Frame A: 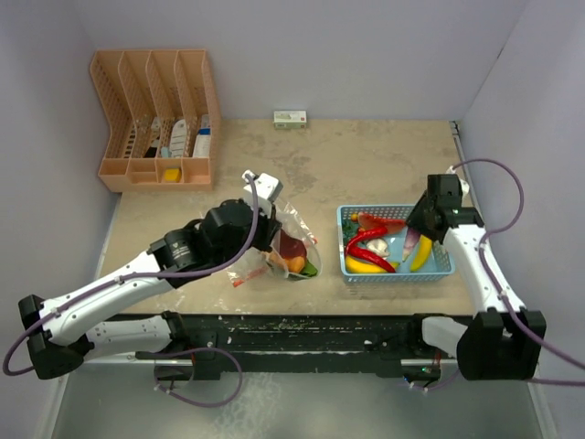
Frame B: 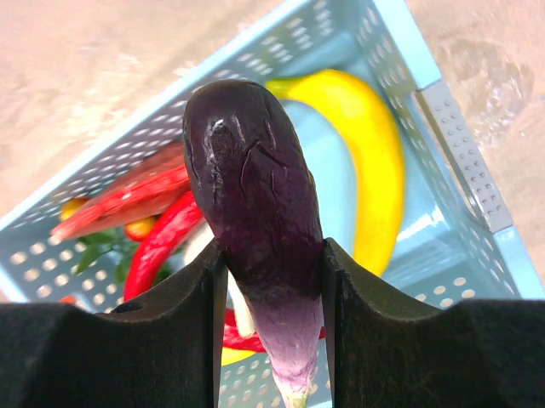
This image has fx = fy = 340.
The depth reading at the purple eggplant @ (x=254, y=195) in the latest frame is 11.0 centimeters.
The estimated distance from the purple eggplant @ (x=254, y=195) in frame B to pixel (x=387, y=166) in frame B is 12.7 centimeters.
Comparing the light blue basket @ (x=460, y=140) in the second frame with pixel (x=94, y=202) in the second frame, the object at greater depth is pixel (x=94, y=202) in the second frame.
